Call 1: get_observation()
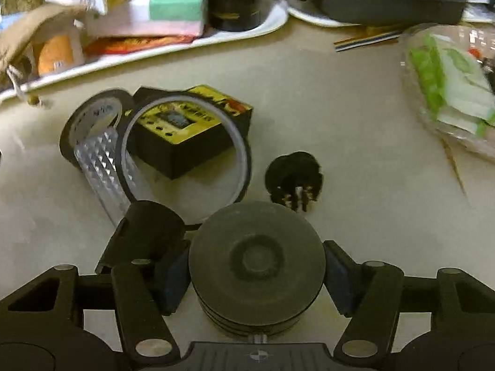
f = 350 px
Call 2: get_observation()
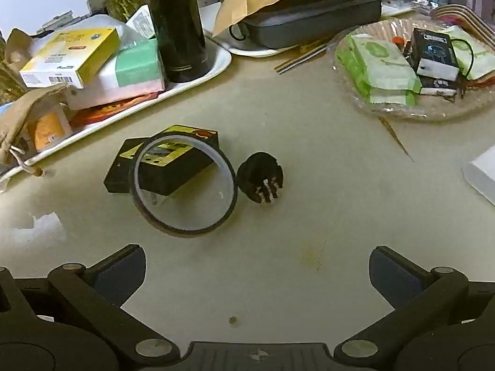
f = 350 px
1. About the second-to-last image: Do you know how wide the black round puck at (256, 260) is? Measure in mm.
47
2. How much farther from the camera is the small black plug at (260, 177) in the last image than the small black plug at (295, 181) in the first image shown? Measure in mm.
61
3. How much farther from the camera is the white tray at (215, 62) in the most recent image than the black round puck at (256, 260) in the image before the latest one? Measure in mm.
363
